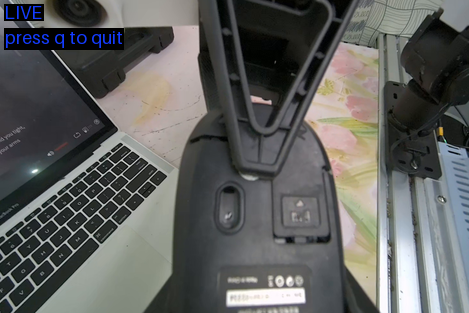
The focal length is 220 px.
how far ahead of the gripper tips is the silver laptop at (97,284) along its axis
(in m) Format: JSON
{"estimate_m": 0.073}
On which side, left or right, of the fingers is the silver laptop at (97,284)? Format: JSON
{"estimate": "left"}
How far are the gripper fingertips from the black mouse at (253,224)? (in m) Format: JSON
{"estimate_m": 0.041}
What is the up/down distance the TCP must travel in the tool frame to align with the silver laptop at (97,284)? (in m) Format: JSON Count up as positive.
{"up_m": -0.128}
